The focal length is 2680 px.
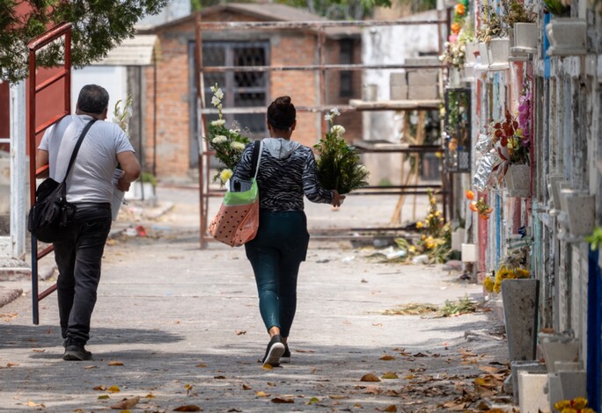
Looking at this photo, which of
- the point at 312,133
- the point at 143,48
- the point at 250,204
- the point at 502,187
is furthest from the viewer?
the point at 312,133

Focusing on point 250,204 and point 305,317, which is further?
point 305,317

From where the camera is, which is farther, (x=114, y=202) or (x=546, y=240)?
(x=114, y=202)

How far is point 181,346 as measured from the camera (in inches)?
772

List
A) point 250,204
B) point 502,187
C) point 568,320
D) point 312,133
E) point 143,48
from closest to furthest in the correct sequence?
1. point 568,320
2. point 250,204
3. point 502,187
4. point 143,48
5. point 312,133

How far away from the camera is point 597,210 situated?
1212cm

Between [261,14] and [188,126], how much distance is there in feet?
11.2

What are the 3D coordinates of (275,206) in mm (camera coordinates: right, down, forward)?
(-170, -3, 17531)

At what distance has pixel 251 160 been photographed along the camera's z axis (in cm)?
1762

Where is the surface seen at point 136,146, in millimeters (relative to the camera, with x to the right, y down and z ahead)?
(-3993, -1467, 65187)

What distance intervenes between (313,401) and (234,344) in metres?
5.19

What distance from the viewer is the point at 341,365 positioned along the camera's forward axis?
17891mm

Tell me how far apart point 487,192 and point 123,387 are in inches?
370

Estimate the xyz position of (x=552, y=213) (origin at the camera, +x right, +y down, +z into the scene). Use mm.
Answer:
(1274, 33, 13586)

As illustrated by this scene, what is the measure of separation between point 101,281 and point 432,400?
1397 cm

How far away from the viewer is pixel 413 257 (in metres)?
33.9

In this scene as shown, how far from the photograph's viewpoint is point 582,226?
12.0m

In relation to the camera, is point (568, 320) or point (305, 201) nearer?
point (568, 320)

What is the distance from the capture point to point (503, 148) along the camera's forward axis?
717 inches

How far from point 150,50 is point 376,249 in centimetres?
1262

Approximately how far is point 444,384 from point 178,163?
5248 cm

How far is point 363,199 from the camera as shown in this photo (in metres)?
58.7

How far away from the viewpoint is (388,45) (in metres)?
70.1
